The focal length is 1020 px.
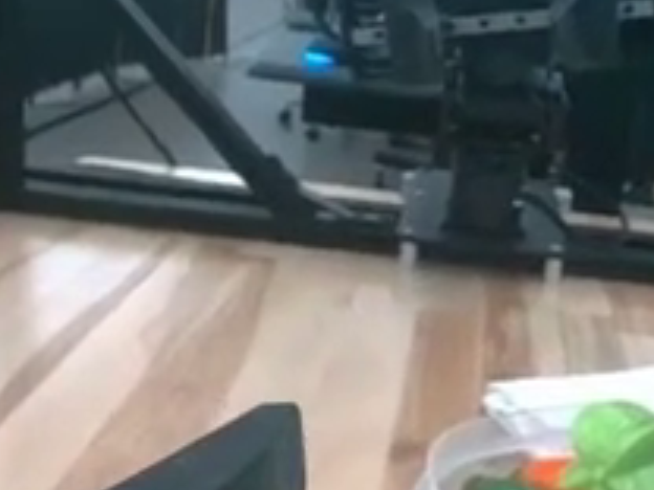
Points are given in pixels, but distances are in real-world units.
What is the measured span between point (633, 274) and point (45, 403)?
428 millimetres

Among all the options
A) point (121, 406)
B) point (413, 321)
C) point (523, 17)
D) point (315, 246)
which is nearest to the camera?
point (121, 406)

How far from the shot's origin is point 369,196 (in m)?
0.816

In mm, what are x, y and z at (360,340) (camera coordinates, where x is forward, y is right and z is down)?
(611, 21, 57)

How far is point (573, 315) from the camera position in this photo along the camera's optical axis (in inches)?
26.35

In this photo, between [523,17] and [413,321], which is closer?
[523,17]

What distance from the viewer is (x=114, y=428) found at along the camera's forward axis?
1.630 ft

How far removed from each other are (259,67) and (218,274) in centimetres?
43.0

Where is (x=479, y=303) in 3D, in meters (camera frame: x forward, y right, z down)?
(0.676, 0.102, 0.039)

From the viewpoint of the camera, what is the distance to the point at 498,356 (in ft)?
1.956

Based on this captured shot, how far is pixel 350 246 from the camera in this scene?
0.764 metres

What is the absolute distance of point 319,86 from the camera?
1.096m

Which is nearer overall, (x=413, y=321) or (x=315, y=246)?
(x=413, y=321)

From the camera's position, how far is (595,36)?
21.14 inches

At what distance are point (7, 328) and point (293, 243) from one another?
0.747 feet

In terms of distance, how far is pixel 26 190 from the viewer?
2.616 feet

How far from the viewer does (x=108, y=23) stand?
792 millimetres

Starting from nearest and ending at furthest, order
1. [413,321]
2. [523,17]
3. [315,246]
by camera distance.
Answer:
[523,17]
[413,321]
[315,246]

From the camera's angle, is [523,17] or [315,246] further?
[315,246]

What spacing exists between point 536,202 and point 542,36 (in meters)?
0.216

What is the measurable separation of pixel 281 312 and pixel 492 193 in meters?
0.198

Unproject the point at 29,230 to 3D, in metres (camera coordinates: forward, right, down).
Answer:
(0.757, -0.200, -0.009)
